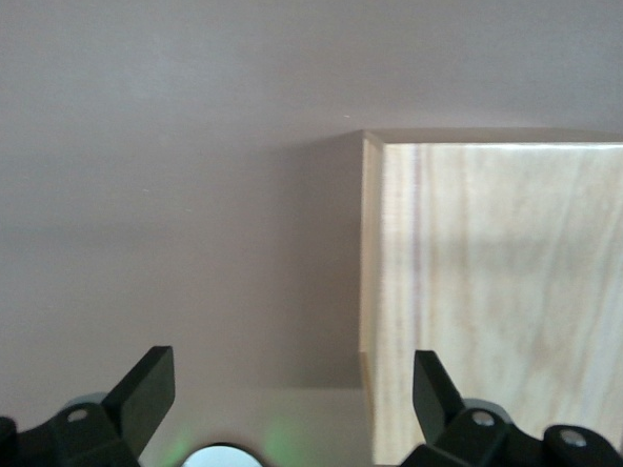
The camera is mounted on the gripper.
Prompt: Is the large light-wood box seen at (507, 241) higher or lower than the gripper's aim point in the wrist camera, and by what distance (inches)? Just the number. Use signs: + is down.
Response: -1.0

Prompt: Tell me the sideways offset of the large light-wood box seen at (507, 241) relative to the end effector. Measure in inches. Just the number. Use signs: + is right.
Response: 7.1

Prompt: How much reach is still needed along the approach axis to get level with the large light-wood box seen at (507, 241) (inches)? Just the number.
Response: 8.1

